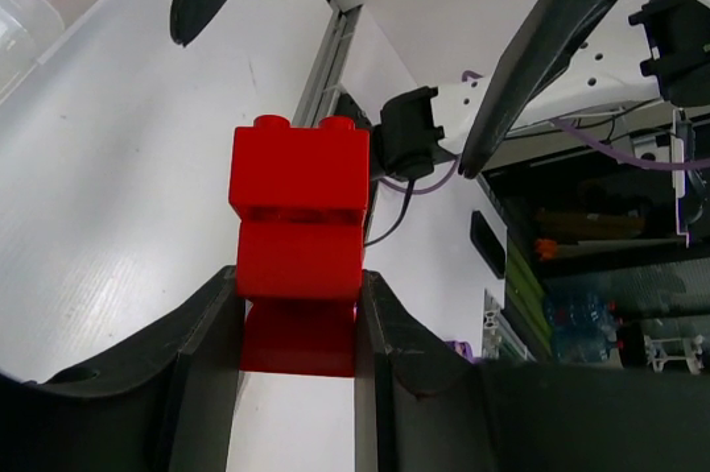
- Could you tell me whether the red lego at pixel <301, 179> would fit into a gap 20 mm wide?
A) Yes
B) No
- B
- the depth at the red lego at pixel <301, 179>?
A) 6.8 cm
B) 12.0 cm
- B
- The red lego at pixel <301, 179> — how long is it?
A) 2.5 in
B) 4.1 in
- A
